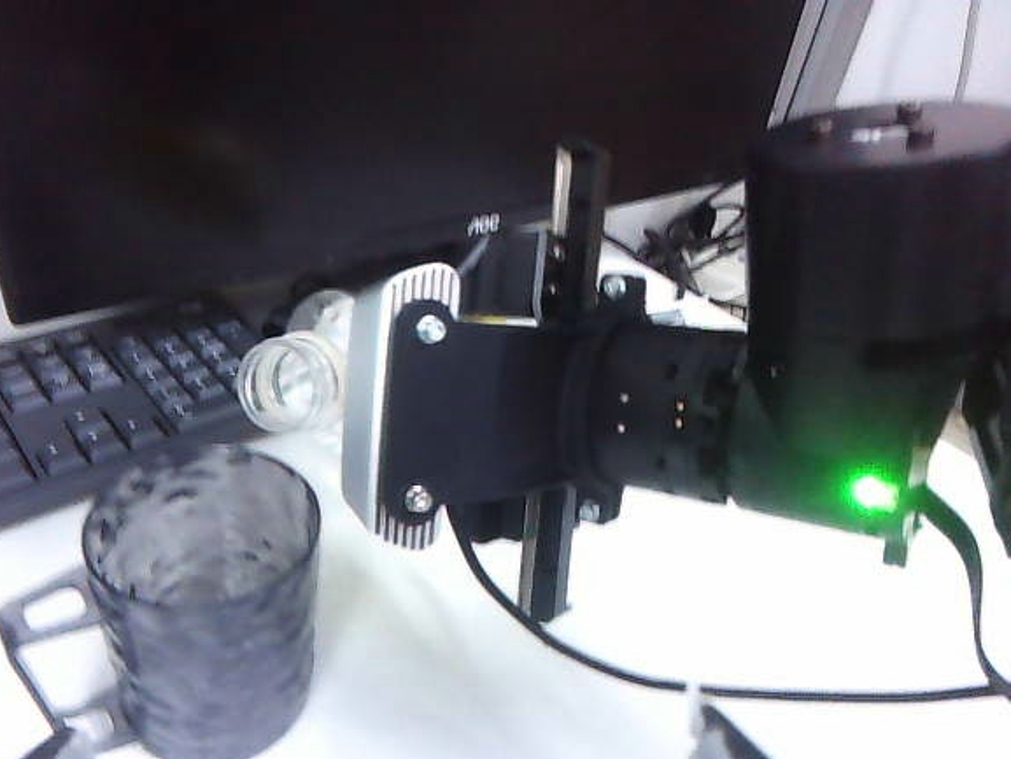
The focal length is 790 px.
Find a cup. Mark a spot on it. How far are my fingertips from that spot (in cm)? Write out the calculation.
Where the fingertips would meet: pixel (387, 741), depth ≈ 9.5 cm
Cup: pixel (195, 582), depth ≈ 33.9 cm
Forward = object depth − fingertip depth = 33.9 − 9.5 = 24.4 cm
Right of the fingertips ≈ -10.5 cm
Down from the fingertips ≈ 3.0 cm
Total distance = √(forward² + right² + down²) = √(24.4² + (-10.5)² + 3.0²) = 26.7 cm
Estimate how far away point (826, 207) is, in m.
0.179
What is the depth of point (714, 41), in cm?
51.6
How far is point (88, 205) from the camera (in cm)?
36.3
